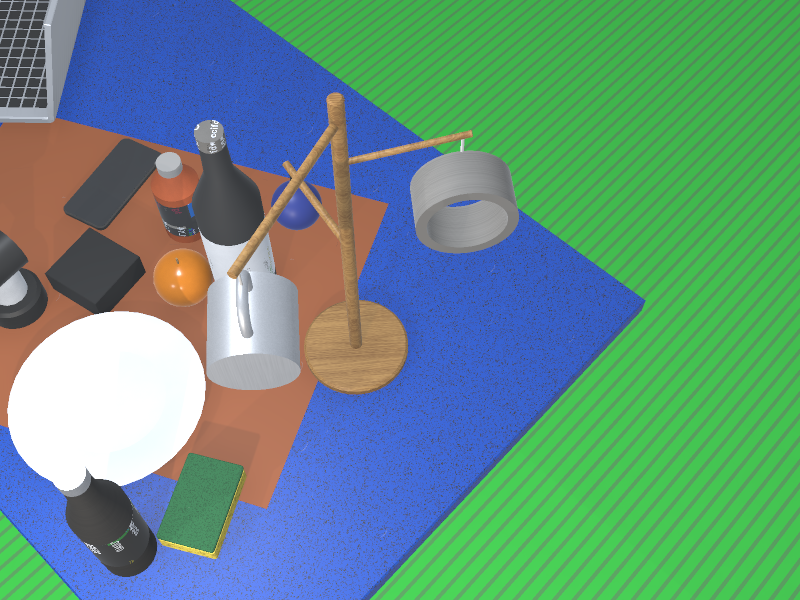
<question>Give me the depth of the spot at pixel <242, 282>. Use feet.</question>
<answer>Approx. 2.6 ft</answer>
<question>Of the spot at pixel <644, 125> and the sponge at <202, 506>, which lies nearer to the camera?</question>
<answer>The sponge at <202, 506></answer>
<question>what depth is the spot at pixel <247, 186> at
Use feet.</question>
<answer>Approx. 3.5 ft</answer>
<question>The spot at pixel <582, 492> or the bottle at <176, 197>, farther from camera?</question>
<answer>The spot at pixel <582, 492></answer>
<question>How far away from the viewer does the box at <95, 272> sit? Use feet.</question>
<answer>Approx. 4.0 ft</answer>
